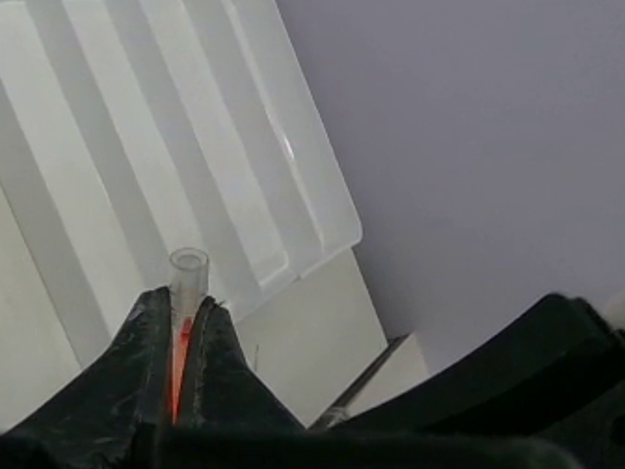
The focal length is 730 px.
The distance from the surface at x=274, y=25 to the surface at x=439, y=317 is 34.7 cm.
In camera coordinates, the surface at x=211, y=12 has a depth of 62.7 cm.
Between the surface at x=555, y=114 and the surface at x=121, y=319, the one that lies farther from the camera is the surface at x=555, y=114.
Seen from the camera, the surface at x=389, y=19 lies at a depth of 73.9 cm.
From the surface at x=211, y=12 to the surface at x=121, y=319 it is 29.7 cm.
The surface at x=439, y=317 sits 79.6 cm from the camera.
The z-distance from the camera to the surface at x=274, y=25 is 70.3 cm.
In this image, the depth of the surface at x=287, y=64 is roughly 70.7 cm.
